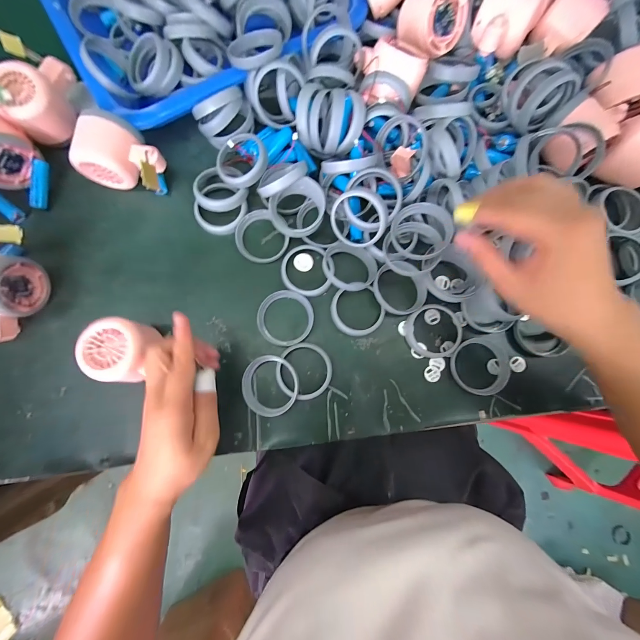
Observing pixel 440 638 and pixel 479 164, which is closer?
pixel 440 638

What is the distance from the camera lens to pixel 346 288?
0.997ft

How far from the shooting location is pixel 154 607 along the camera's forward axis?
0.822 feet

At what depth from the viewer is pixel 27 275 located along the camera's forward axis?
0.940 ft

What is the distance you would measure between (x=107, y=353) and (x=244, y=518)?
246mm

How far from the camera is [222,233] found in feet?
1.045

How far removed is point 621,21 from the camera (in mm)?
301

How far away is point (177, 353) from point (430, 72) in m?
0.393

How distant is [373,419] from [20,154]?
0.466 metres

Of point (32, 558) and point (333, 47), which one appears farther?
point (32, 558)

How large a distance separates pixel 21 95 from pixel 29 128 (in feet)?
0.092

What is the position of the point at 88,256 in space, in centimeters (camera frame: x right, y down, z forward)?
(-25.5, -7.0, 31.3)

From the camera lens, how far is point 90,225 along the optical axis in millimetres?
322

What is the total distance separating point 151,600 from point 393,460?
262mm

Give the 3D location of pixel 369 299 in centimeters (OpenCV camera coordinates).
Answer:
(5.4, -2.2, 31.0)

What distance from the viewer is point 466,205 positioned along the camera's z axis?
22.8cm

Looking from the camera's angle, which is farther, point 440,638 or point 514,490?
point 514,490

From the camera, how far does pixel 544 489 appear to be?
1.011 metres

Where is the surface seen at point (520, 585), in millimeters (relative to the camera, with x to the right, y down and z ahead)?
(118, 156, 167)

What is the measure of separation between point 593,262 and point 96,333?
1.284ft

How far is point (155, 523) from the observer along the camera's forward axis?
22.2 cm

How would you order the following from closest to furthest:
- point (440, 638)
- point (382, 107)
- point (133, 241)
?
point (440, 638) → point (382, 107) → point (133, 241)

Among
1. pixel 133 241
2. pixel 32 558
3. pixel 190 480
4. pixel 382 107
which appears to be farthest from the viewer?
pixel 32 558
